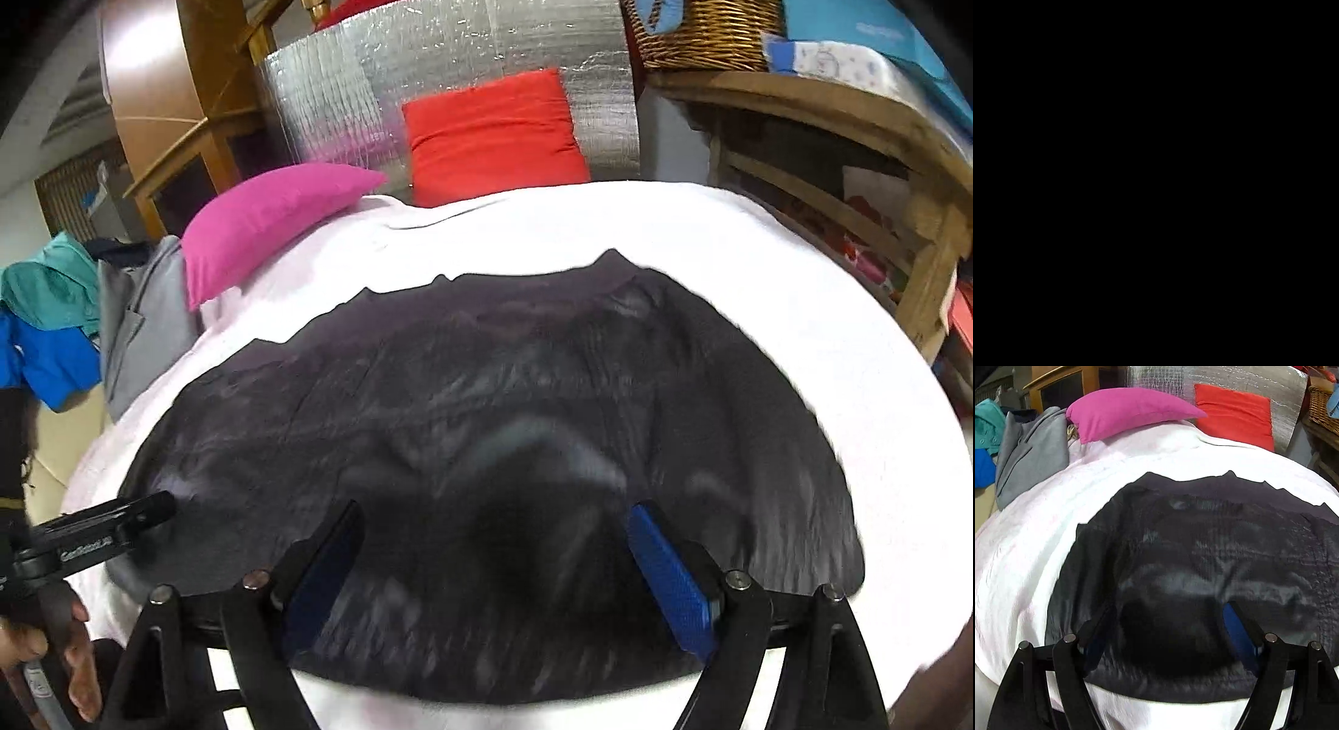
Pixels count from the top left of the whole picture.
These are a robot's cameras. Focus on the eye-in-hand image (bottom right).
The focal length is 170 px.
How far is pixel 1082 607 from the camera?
0.416 ft

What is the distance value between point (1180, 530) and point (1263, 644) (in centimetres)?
13.1

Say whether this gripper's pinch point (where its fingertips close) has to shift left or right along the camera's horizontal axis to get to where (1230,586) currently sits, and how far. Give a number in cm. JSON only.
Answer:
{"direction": "right", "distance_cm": 5.3}

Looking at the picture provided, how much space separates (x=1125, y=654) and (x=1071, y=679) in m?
0.074

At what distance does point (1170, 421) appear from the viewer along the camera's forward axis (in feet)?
1.414

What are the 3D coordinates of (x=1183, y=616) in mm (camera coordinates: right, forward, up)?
(20, 125, -54)

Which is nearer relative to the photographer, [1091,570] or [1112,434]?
[1091,570]

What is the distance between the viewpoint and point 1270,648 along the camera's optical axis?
54 millimetres

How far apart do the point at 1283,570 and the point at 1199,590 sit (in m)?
0.092

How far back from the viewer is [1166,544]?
163 millimetres

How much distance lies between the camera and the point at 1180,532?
0.169 metres

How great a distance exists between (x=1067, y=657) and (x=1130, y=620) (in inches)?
2.91

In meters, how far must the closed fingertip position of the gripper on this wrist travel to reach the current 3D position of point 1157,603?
0.010

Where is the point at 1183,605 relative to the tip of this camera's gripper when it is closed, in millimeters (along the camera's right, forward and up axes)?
(12, 3, -3)

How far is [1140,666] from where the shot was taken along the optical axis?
10.5 centimetres

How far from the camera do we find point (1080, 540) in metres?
0.173

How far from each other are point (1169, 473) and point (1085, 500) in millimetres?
178

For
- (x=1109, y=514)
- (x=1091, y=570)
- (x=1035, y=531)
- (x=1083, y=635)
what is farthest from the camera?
(x=1035, y=531)

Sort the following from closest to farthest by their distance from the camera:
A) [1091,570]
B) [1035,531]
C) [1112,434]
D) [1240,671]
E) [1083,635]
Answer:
[1083,635] → [1240,671] → [1091,570] → [1035,531] → [1112,434]

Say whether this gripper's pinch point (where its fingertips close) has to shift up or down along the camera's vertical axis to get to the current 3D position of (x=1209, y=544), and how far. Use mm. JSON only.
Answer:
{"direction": "up", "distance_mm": 46}

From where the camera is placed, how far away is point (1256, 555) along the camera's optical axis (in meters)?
0.147

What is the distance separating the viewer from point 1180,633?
0.384 ft

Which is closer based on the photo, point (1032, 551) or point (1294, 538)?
point (1294, 538)

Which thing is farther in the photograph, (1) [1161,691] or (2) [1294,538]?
(2) [1294,538]

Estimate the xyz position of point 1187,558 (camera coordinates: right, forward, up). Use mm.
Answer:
(27, 150, -9)

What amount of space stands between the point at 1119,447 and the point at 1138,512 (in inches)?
13.64

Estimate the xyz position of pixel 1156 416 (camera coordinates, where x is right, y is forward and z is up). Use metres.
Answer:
(-0.010, 0.363, 0.356)
